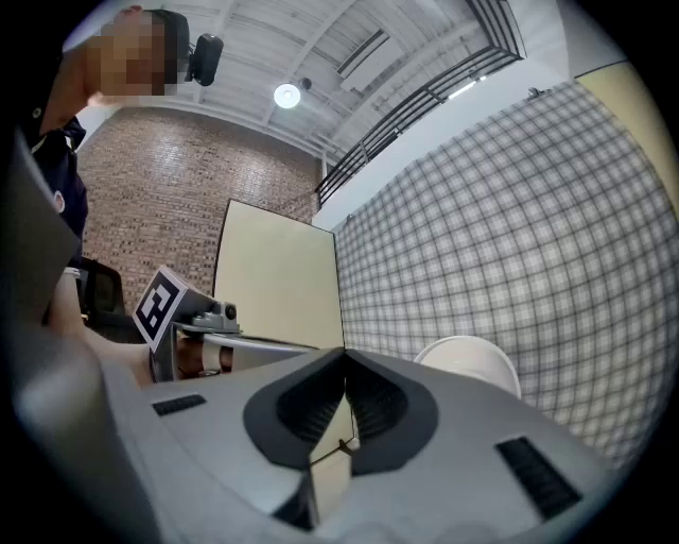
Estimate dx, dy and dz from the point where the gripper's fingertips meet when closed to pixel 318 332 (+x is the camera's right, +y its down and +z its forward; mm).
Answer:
(-139, 364, 941)

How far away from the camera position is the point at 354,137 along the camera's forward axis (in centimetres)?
349.0

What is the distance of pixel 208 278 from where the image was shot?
1881mm

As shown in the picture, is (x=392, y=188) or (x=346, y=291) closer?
(x=392, y=188)

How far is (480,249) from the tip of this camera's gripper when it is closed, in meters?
0.658

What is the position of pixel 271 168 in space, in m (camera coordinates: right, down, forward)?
(-1.547, -2.295, 3.067)

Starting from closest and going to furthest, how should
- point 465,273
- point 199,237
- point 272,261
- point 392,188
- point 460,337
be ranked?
point 460,337 < point 465,273 < point 392,188 < point 272,261 < point 199,237

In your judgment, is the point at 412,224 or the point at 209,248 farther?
the point at 209,248

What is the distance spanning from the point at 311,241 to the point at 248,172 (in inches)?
111.44

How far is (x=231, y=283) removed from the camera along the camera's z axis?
77.5cm

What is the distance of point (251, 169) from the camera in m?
2.759

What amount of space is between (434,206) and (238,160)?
3784 mm

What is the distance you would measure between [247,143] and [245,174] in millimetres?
1094

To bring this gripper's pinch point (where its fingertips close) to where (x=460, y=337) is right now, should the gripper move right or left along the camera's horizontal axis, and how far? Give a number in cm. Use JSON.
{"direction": "right", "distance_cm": 33.2}

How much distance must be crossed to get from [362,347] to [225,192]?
3.169 meters

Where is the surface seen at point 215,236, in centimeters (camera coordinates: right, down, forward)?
(-191.3, -53.2, 207.8)

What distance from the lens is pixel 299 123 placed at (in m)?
3.285

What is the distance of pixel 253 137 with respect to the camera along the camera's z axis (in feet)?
9.807

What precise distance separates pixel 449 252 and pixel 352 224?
759mm

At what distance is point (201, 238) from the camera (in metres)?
1.928

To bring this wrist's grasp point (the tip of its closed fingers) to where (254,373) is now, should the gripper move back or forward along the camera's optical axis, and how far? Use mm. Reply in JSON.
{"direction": "back", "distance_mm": 42}

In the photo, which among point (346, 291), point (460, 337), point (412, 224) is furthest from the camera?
point (346, 291)

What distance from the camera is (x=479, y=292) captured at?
0.476 meters

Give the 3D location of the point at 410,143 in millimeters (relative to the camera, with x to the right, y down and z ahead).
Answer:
(543, -989, 997)

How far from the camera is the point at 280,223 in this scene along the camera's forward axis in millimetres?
1079

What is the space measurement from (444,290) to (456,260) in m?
0.133

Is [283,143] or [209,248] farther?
[283,143]
